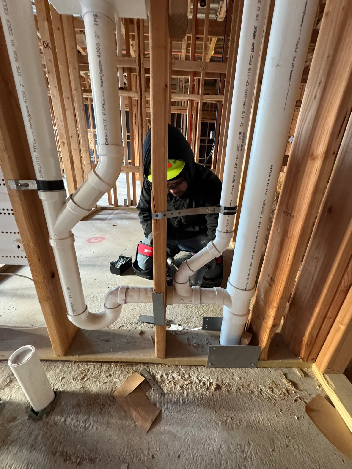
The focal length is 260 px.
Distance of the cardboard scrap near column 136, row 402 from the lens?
68 centimeters.

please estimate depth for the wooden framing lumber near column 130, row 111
237 centimeters.

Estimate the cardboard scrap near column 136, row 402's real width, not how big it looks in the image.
7 centimeters.

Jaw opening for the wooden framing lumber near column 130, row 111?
4 centimeters.

